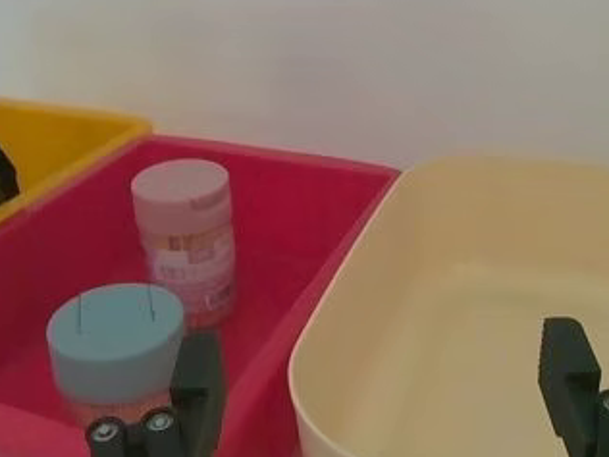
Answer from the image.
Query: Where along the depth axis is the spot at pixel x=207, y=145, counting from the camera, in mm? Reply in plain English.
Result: The estimated depth of the spot at pixel x=207, y=145 from the camera is 462 millimetres.
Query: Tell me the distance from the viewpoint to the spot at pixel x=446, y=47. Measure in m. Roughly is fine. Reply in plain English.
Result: The spot at pixel x=446, y=47 sits 0.48 metres from the camera.
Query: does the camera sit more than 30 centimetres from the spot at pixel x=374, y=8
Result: yes
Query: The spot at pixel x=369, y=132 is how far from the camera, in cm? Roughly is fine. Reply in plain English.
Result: Measured from the camera, the spot at pixel x=369, y=132 is 52 centimetres away.
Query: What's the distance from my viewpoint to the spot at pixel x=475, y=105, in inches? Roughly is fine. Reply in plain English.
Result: From the lens, the spot at pixel x=475, y=105 is about 19 inches away.
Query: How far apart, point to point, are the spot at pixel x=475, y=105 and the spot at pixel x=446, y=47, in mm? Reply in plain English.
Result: Between the spot at pixel x=475, y=105 and the spot at pixel x=446, y=47, the distance is 43 millimetres.
